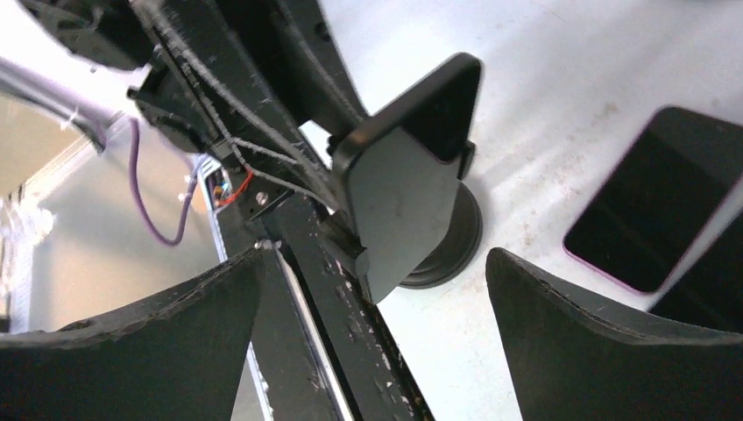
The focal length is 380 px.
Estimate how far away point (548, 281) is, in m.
0.105
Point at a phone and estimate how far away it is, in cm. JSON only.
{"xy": [633, 232], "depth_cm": 27.7}
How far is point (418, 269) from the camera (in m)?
0.331
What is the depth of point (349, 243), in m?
0.158
